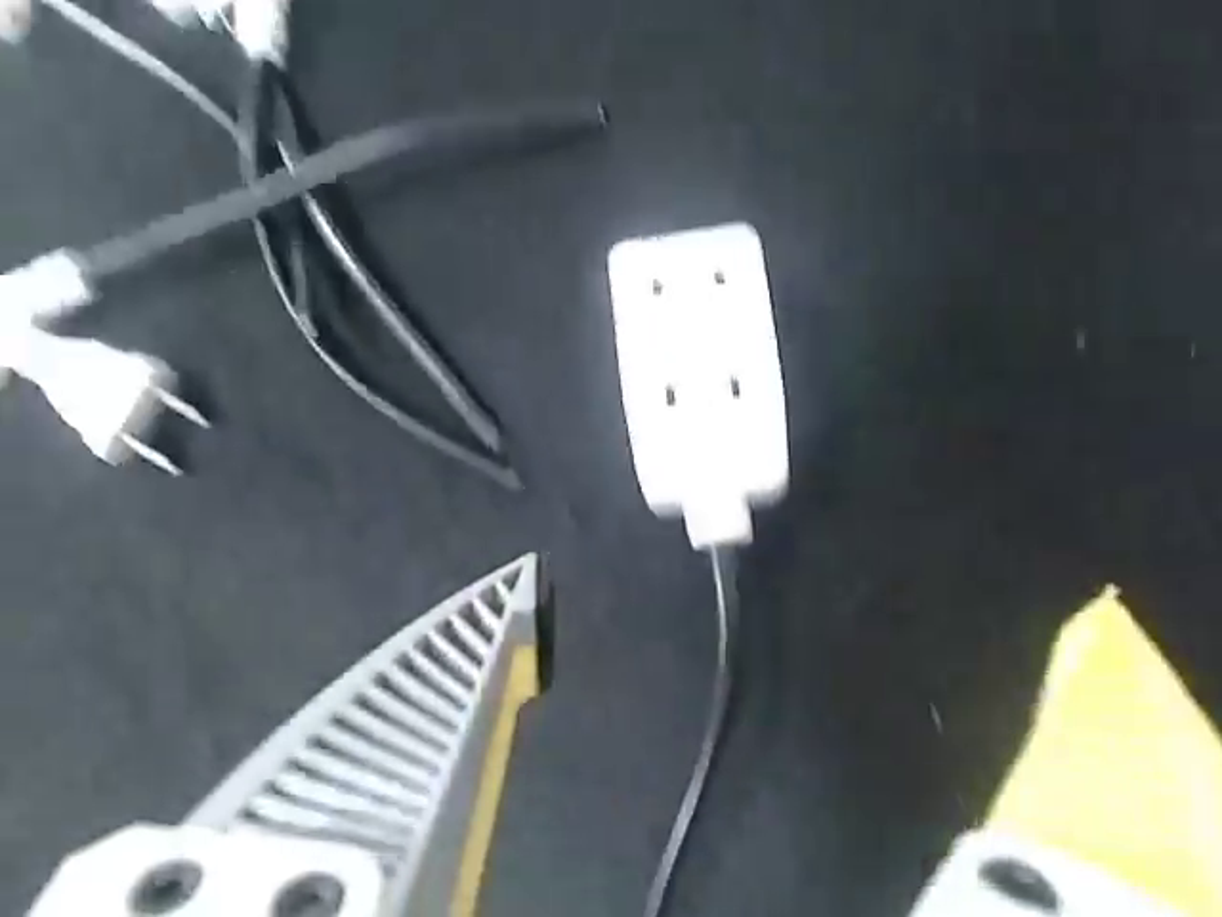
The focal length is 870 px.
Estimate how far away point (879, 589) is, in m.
0.173
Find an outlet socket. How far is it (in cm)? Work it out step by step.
Pixel: (695, 365)
Endpoints: (624, 398), (781, 378)
Size in the image = sqrt((781 - 624)^2 + (398 - 378)^2) = 158 px
True size ≈ 2.9 cm
Distance from the camera = focal length * true size / size in the image = 870 * 2.9 / 158 = 16.0 cm
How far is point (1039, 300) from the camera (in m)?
0.176
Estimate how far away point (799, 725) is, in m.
0.171
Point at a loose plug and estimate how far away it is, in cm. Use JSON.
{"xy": [111, 398], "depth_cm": 20.2}
